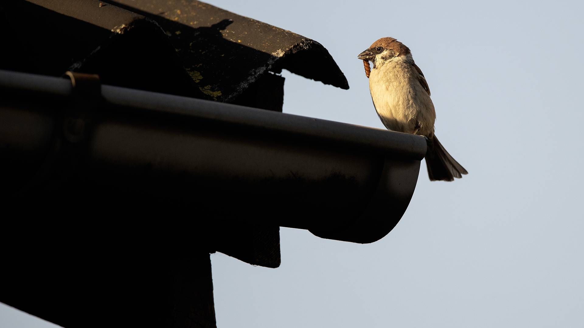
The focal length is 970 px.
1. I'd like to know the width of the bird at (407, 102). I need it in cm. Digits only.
4.7
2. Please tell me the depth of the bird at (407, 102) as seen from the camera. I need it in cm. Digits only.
76.8
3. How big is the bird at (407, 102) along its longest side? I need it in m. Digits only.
0.130
